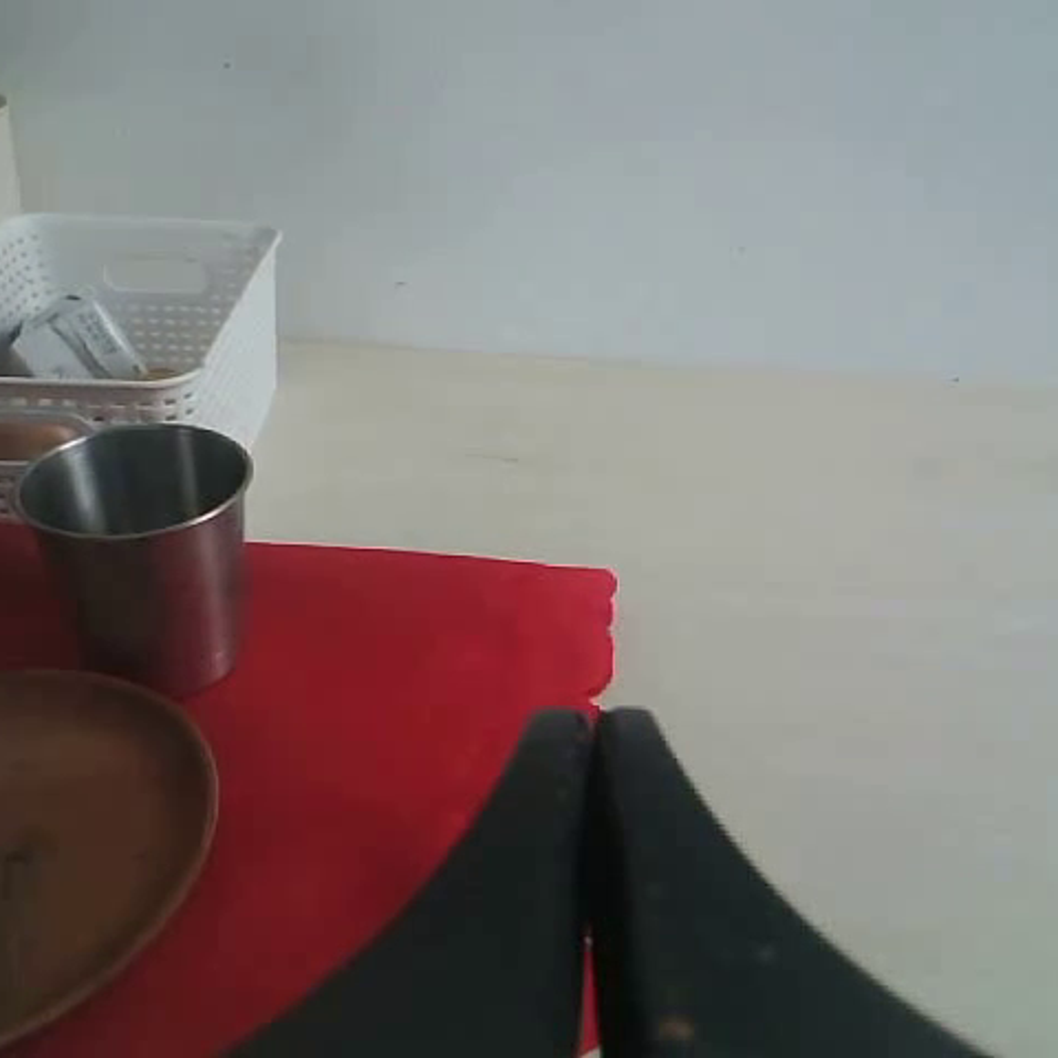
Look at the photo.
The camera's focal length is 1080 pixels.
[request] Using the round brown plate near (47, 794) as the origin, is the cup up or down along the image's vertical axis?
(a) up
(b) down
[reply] a
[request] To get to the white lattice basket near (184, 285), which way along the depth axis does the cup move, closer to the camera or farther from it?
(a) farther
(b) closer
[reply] a
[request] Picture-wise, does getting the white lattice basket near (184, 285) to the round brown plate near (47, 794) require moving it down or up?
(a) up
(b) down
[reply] b
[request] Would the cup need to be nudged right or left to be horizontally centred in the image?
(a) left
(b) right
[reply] b
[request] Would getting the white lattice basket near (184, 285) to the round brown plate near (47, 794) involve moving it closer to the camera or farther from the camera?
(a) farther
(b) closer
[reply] b
